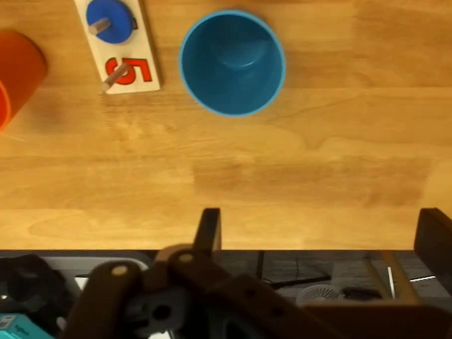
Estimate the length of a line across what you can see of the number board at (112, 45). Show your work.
Real span ≈ 5.6 cm
Opposite edges: (91, 50), (149, 37)
Apparent span = √((149 - 91)² + (50 - 37)²) = 59 px
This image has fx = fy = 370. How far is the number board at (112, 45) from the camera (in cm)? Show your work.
Distance from the camera = focal length × real span / apparent span = 370 × 5.6 / 59 = 35.1 cm
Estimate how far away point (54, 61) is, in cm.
34.9
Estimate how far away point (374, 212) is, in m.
0.451
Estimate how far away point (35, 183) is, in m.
0.433
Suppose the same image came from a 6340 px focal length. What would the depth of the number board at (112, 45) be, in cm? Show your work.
Distance from the camera = focal length × real span / apparent span = 6340 × 5.6 / 59 = 601.8 cm
